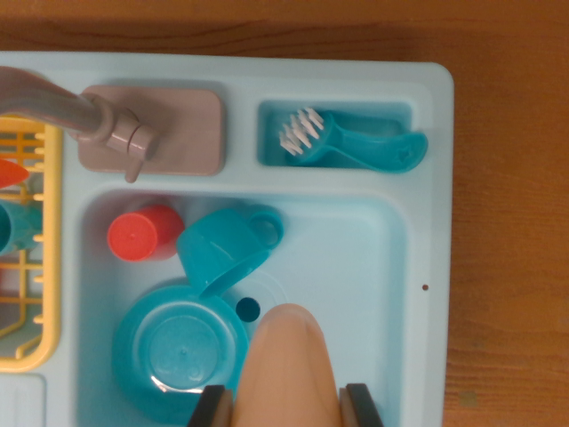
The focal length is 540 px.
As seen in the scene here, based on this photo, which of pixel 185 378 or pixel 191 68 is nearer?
pixel 191 68

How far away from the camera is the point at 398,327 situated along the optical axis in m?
0.340

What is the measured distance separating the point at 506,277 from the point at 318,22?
0.242m

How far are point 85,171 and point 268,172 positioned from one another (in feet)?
0.365

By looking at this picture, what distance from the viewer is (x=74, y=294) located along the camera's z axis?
1.112 ft

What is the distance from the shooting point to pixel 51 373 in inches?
13.33

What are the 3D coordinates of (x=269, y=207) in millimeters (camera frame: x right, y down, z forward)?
(-13, -8, 386)

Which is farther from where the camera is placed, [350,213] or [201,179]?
[350,213]

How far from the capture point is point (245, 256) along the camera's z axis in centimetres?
34.5

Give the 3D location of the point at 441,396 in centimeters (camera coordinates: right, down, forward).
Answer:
(9.2, 10.6, 32.8)

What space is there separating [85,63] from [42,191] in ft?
0.353

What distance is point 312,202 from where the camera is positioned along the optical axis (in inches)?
15.01

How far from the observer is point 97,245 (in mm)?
357

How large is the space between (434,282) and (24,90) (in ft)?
0.774

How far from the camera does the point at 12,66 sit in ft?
1.095

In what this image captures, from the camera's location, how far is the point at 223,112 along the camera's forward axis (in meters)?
0.316

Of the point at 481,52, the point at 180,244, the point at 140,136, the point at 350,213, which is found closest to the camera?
the point at 140,136

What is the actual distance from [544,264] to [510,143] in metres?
0.095

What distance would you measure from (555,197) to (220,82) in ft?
0.867

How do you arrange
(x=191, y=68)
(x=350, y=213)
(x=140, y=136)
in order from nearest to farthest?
(x=140, y=136)
(x=191, y=68)
(x=350, y=213)

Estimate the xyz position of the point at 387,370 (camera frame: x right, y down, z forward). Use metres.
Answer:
(0.067, 0.103, 0.371)

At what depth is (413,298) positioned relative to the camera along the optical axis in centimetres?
32.4
